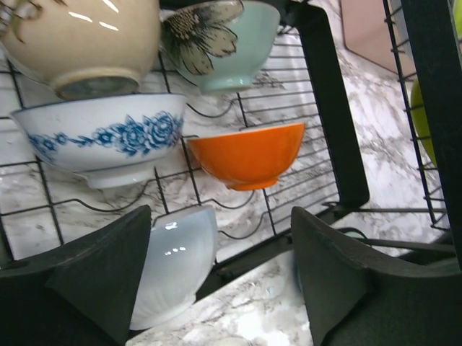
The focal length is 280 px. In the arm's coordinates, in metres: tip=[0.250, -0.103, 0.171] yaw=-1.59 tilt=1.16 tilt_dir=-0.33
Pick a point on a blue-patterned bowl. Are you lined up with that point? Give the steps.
Blue-patterned bowl: at (101, 137)
Where the gripper would land if lowered vertically: (182, 215)
Gap right in the picture ≈ -0.053 m
Gap up in the picture ≈ 0.044 m
Picture right, in the arm's axes = (cos(yaw), sin(yaw)) = (cos(-1.59), sin(-1.59)) = (-0.019, -1.000)
Picture up, in the arm's axes = (-sin(yaw), cos(yaw)) = (1.000, -0.019)
Move = gap right * picture right + gap up * picture up = -0.053 * (-0.019, -1.000) + 0.044 * (1.000, -0.019) = (0.045, 0.052) m
Goal = tip + move = (0.250, -0.103) + (0.045, 0.052) = (0.295, -0.051) m
Length of the move = sqrt(0.045^2 + 0.052^2) = 0.069 m
Lined up (within 0.02 m)? 0.069 >= 0.02, so no
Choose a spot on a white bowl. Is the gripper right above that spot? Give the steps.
White bowl: at (177, 259)
Where the gripper would land if lowered vertically: (182, 215)
Gap right in the picture ≈ 0.000 m
Gap up in the picture ≈ -0.028 m
Picture right, in the arm's axes = (cos(yaw), sin(yaw)) = (cos(-1.59), sin(-1.59)) = (-0.019, -1.000)
Picture up, in the arm's axes = (-sin(yaw), cos(yaw)) = (1.000, -0.019)
Move = gap right * picture right + gap up * picture up = 0.000 * (-0.019, -1.000) + (-0.028) * (1.000, -0.019) = (-0.028, 0.001) m
Goal = tip + move = (0.250, -0.103) + (-0.028, 0.001) = (0.222, -0.102) m
Length of the move = sqrt((-0.028)^2 + 0.001^2) = 0.028 m
Lined up (within 0.02 m)? 0.028 >= 0.02, so no
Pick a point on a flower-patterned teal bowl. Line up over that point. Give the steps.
Flower-patterned teal bowl: at (224, 40)
Where the gripper would land if lowered vertically: (182, 215)
Gap right in the picture ≈ 0.033 m
Gap up in the picture ≈ 0.147 m
Picture right, in the arm's axes = (cos(yaw), sin(yaw)) = (cos(-1.59), sin(-1.59)) = (-0.019, -1.000)
Picture up, in the arm's axes = (-sin(yaw), cos(yaw)) = (1.000, -0.019)
Move = gap right * picture right + gap up * picture up = 0.033 * (-0.019, -1.000) + 0.147 * (1.000, -0.019) = (0.146, -0.036) m
Goal = tip + move = (0.250, -0.103) + (0.146, -0.036) = (0.396, -0.139) m
Length of the move = sqrt(0.146^2 + (-0.036)^2) = 0.150 m
Lined up already (within 0.02 m)? 0.150 >= 0.02, so no
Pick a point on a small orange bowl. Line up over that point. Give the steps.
Small orange bowl: at (249, 154)
Where the gripper would land if lowered vertically: (182, 215)
Gap right in the picture ≈ 0.064 m
Gap up in the picture ≈ 0.053 m
Picture right, in the arm's axes = (cos(yaw), sin(yaw)) = (cos(-1.59), sin(-1.59)) = (-0.019, -1.000)
Picture up, in the arm's axes = (-sin(yaw), cos(yaw)) = (1.000, -0.019)
Move = gap right * picture right + gap up * picture up = 0.064 * (-0.019, -1.000) + 0.053 * (1.000, -0.019) = (0.052, -0.065) m
Goal = tip + move = (0.250, -0.103) + (0.052, -0.065) = (0.302, -0.168) m
Length of the move = sqrt(0.052^2 + (-0.065)^2) = 0.083 m
Lined up already (within 0.02 m)? 0.083 >= 0.02, so no
